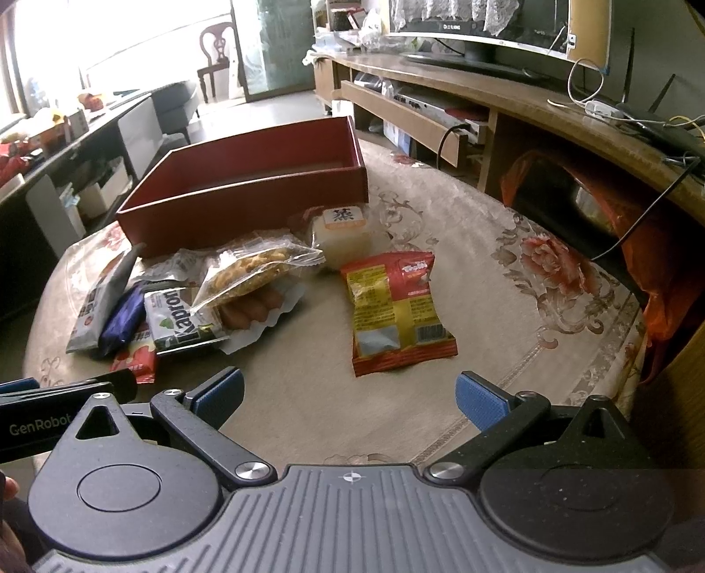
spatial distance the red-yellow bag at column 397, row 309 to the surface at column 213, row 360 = 14.7 centimeters
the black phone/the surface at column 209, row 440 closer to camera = not found
